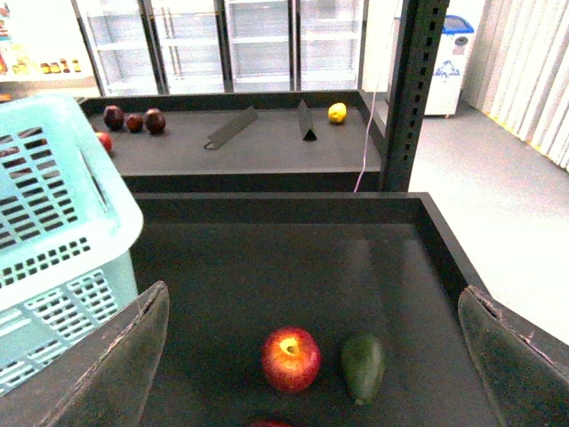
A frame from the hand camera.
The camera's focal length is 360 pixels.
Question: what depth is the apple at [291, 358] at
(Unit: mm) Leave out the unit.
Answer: 455

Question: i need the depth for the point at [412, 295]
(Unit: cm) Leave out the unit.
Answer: 62.2

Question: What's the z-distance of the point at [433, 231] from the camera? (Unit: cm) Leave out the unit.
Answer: 69.7

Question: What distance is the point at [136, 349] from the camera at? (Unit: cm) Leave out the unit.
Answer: 8.0

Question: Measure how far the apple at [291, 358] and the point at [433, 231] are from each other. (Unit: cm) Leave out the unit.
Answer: 40.5

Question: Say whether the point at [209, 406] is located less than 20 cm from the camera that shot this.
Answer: no

